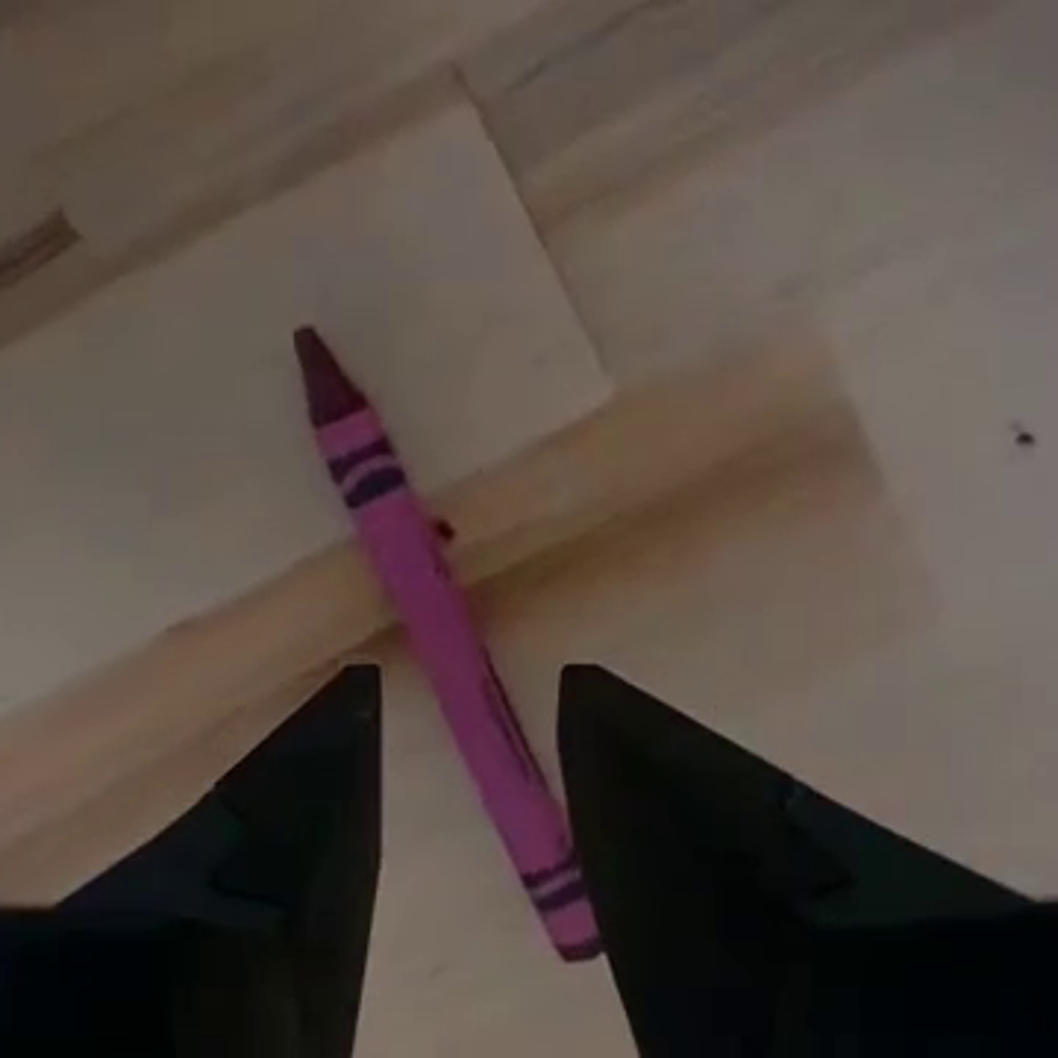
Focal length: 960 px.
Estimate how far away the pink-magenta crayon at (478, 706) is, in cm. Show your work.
Physical span ≈ 9.4 cm
Edge pixels: (303, 331), (594, 954)
Span in the image = sqrt((594 - 303)^2 + (954 - 331)^2) = 688 px
Depth = focal length * physical span / span in the image = 960 * 9.4 / 688 = 13.1 cm
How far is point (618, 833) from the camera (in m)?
0.082
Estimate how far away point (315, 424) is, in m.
0.122
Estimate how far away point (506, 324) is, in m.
0.119
